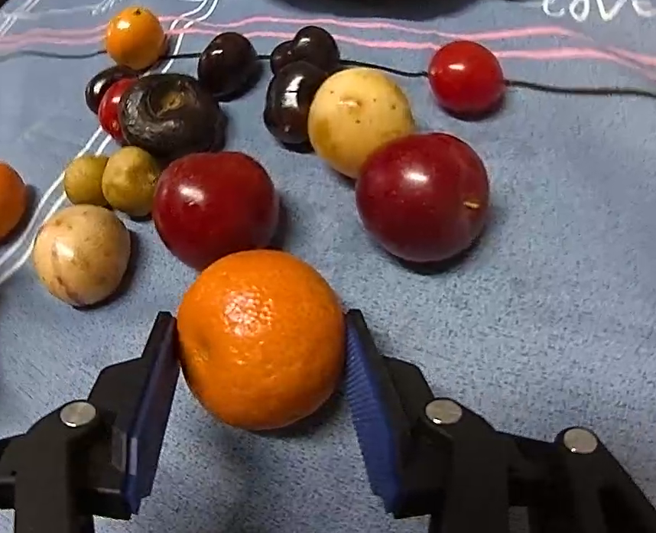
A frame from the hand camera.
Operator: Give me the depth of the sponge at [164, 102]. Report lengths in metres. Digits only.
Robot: not in the image
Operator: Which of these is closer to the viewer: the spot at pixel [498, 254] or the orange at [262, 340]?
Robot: orange at [262, 340]
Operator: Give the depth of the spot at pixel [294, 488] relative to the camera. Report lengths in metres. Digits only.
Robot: 0.117
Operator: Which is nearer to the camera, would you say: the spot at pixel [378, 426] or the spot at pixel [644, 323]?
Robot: spot at pixel [378, 426]
